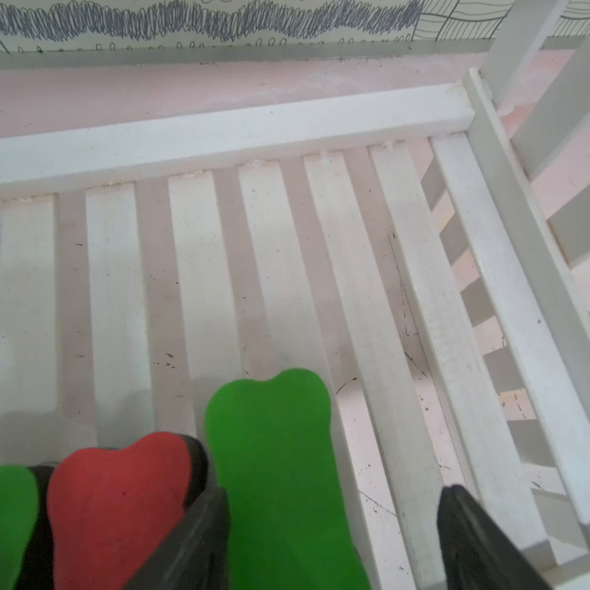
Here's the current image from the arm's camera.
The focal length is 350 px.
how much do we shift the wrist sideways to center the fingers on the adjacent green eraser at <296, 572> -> From here, 10 mm to the left.
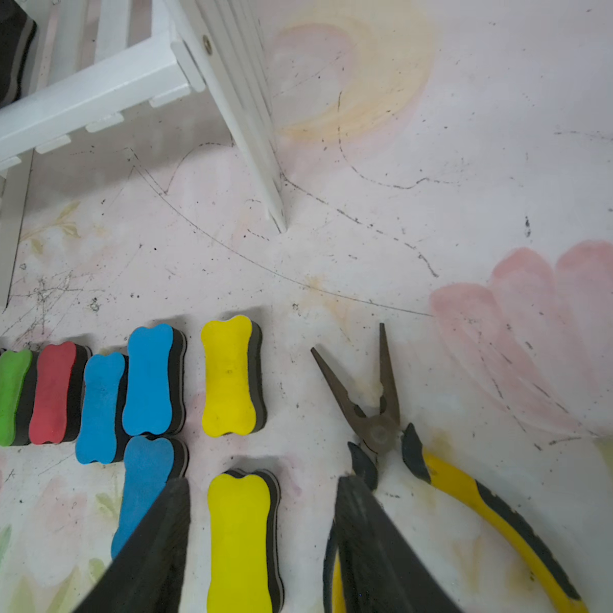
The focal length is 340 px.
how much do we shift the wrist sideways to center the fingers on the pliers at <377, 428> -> From here, 65 mm to the right.
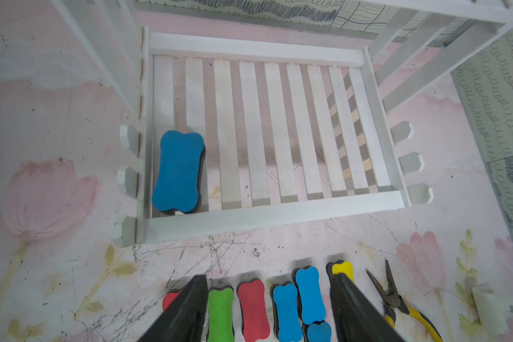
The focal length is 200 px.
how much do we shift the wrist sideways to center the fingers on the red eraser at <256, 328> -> From here, 18 mm to the left.
